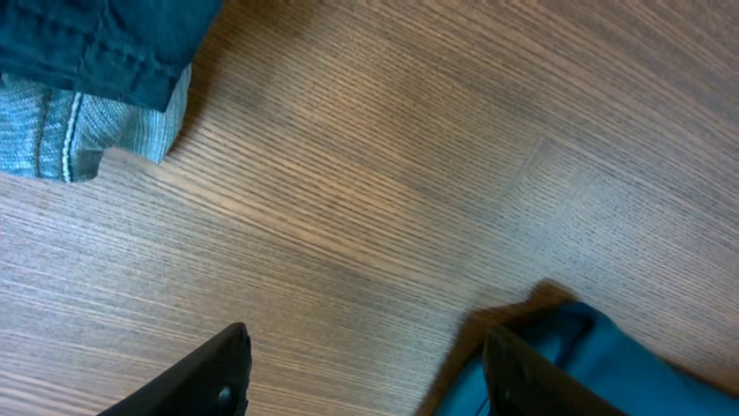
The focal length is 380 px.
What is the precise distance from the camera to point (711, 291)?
0.232 m

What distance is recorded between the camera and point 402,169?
0.577ft

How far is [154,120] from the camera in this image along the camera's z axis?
13.4 cm

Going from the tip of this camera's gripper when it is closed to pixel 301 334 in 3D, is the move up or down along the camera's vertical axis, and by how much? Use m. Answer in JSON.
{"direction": "down", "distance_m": 0.033}

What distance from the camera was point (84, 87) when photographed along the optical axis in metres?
0.096

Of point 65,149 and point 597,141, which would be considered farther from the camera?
point 597,141

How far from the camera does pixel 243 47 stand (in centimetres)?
14.9

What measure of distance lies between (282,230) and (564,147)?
14.3 cm

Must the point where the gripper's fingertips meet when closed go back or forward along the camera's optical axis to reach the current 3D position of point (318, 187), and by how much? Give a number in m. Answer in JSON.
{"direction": "forward", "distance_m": 0.078}

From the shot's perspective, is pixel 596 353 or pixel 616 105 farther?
pixel 596 353

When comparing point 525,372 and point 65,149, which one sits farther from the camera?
point 65,149

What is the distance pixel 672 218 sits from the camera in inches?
8.19

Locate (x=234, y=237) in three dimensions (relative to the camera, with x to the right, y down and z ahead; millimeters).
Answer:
(-64, 13, 176)

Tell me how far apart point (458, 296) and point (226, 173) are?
0.443ft

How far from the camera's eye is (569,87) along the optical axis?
0.569 feet

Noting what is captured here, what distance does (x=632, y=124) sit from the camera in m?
0.184

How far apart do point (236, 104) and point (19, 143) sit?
71mm

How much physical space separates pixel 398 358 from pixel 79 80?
0.193 metres

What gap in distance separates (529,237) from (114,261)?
205mm

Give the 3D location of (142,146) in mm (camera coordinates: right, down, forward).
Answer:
(-89, -24, 145)

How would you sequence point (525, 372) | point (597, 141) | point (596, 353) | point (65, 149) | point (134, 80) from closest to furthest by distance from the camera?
point (525, 372) → point (134, 80) → point (65, 149) → point (597, 141) → point (596, 353)

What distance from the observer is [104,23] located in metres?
0.089

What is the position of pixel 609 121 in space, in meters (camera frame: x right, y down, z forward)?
(0.117, -0.043, 0.182)

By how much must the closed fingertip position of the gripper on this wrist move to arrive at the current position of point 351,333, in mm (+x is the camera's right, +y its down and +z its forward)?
(-9, 34, 109)

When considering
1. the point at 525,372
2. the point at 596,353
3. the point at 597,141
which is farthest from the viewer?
the point at 596,353

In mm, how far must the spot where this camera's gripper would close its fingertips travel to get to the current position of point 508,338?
34

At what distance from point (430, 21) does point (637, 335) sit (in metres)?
0.230
